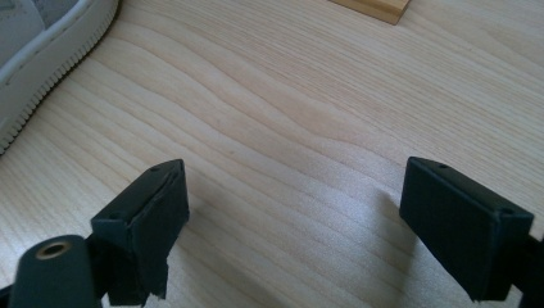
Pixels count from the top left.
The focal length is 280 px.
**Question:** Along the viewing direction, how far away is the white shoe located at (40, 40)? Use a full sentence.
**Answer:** Seen from the camera, the white shoe located at (40, 40) lies at a depth of 121 millimeters.

